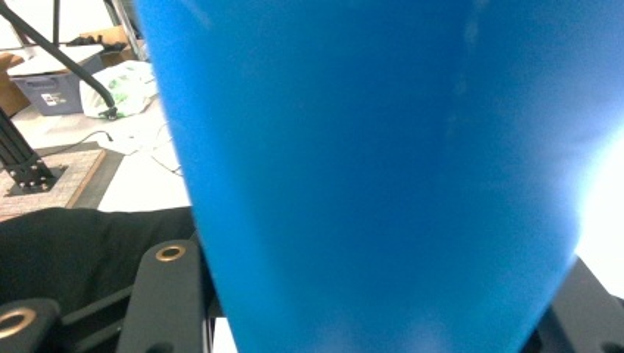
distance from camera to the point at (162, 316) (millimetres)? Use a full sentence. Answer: The point at (162, 316) has a depth from the camera of 65 millimetres.
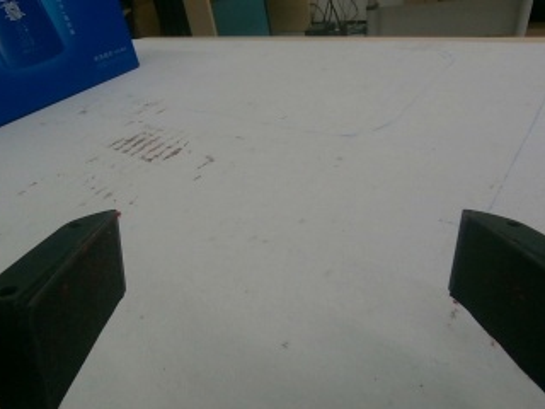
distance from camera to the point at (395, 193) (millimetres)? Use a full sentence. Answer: The point at (395, 193) has a depth from the camera of 220 millimetres.
